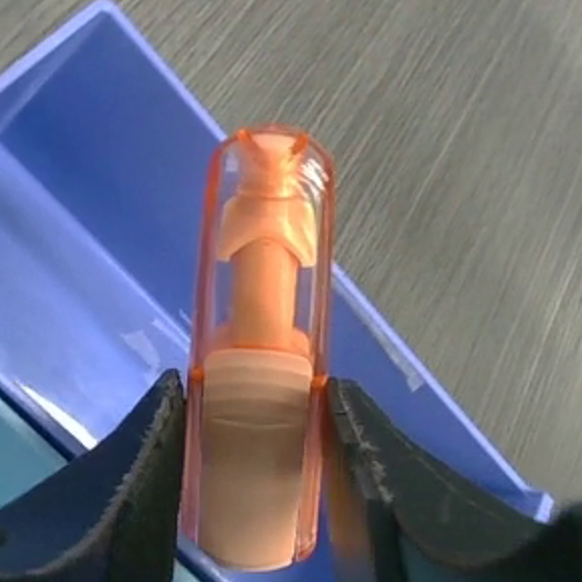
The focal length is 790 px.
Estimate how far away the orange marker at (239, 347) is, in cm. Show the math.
Physical span ≈ 2.3 cm
Edges: (192, 345), (325, 352)
Apparent span = √((325 - 192)² + (352 - 345)²) = 133 px
Depth = focal length · physical span / apparent span = 790 · 2.3 / 133 = 13.7 cm
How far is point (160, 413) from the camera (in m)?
0.118
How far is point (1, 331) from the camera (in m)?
0.203
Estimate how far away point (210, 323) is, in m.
0.135
